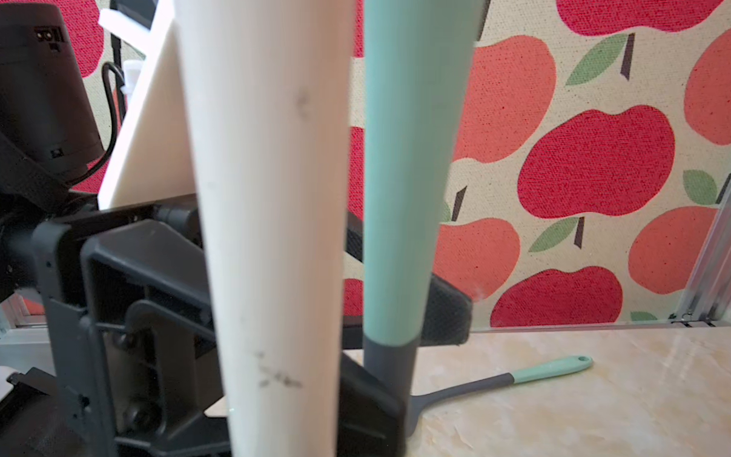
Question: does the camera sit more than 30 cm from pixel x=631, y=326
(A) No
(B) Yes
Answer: B

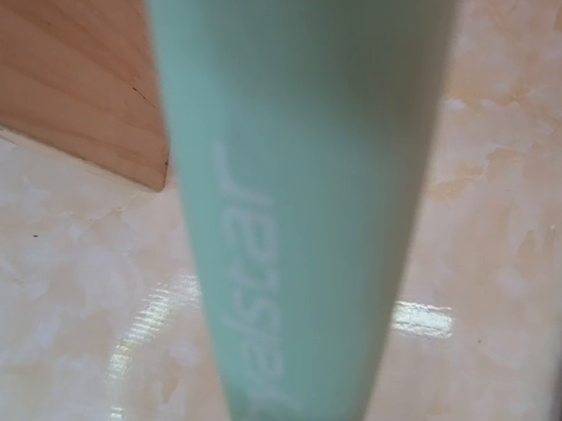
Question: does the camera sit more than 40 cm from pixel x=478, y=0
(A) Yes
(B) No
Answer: B

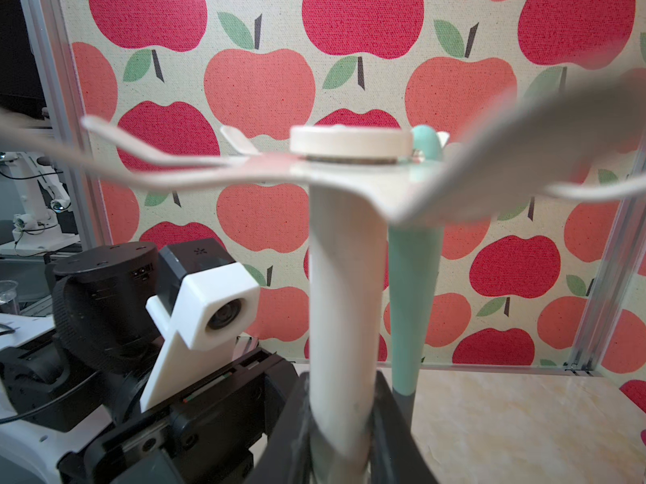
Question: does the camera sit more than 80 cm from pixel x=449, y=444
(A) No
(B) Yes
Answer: A

